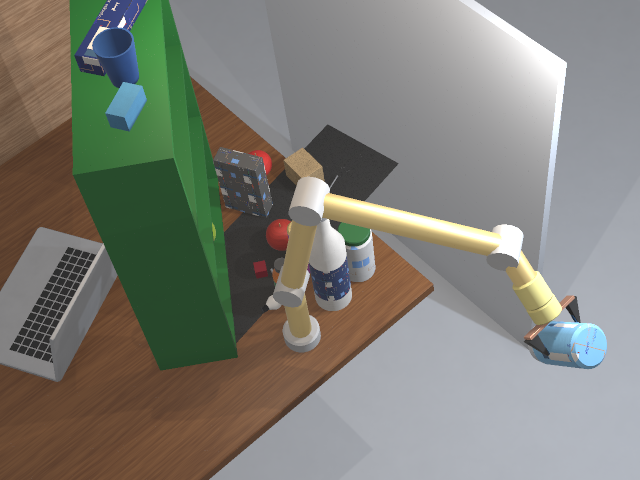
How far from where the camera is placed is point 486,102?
2430 mm

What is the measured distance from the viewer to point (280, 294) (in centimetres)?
215.1

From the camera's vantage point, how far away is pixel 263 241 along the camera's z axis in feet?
8.13

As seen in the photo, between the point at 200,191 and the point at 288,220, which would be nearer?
the point at 200,191

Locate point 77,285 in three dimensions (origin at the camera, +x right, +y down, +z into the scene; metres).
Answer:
(-0.510, 0.096, 2.445)

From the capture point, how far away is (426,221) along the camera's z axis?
1978mm

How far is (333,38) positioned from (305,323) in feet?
2.79

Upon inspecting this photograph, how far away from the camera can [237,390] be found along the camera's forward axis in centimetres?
228.5

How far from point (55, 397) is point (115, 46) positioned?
0.79 m

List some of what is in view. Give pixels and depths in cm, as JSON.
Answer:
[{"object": "cup", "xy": [117, 55], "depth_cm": 181.3}, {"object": "jar", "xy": [358, 251], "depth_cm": 229.8}]

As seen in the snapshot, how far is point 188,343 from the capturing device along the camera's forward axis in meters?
2.25

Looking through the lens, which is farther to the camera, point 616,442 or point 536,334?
point 616,442

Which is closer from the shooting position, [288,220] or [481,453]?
[288,220]

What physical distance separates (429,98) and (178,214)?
894 mm

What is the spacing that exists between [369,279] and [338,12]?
68.5cm

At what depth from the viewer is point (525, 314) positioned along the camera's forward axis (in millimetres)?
2920

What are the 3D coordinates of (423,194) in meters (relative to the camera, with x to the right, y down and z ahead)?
(0.263, -0.116, 2.956)

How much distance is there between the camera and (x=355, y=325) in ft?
7.68
